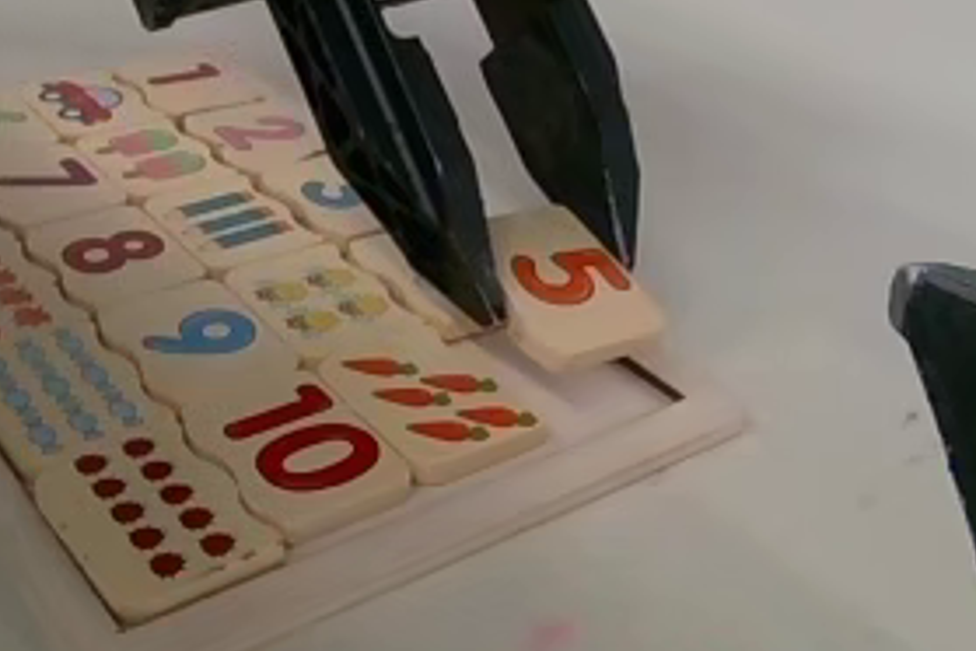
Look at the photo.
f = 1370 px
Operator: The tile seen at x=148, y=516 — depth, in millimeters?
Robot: 214mm.
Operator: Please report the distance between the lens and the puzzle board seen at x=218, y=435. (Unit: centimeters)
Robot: 23.0cm.
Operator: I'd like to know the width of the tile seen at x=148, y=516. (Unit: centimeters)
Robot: 2.8cm.
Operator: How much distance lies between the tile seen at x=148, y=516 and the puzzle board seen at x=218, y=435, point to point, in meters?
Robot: 0.022m.
